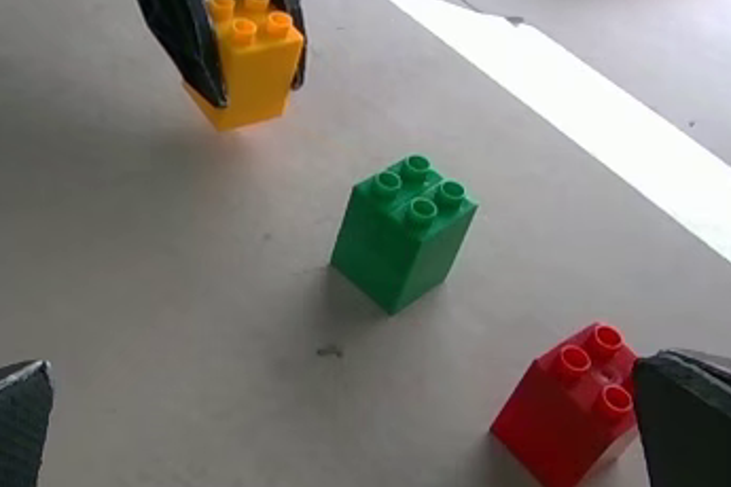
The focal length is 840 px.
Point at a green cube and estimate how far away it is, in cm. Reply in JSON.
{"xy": [405, 219], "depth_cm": 26.2}
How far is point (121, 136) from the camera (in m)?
0.33
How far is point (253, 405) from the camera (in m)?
0.25
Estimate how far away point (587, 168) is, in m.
0.36
